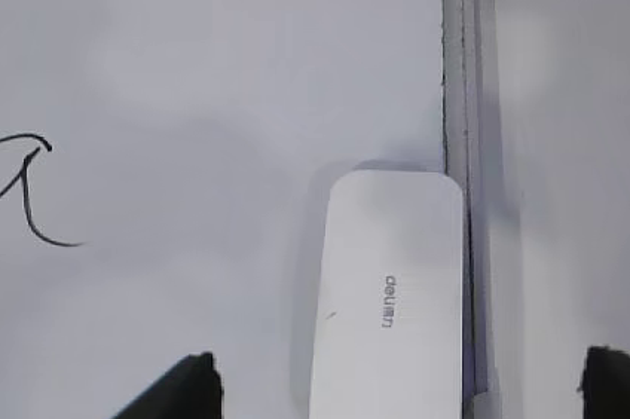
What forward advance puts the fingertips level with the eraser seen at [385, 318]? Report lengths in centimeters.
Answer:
16.5 cm or so.
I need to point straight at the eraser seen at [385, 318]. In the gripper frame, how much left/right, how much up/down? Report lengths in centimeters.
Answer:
Move the gripper 0.3 cm to the left and 8.1 cm down.
